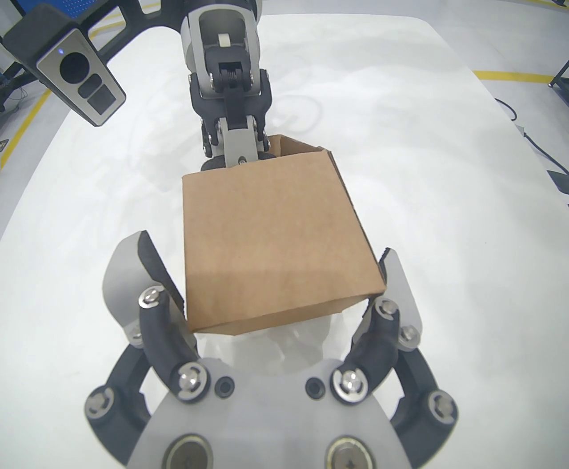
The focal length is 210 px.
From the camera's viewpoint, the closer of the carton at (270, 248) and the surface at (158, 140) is the carton at (270, 248).
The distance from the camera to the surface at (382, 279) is 9.1cm.
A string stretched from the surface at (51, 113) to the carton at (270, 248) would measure 225.4cm.
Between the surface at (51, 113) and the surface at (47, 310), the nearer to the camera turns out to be the surface at (47, 310).
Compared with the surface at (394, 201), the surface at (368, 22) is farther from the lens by 16.0cm.
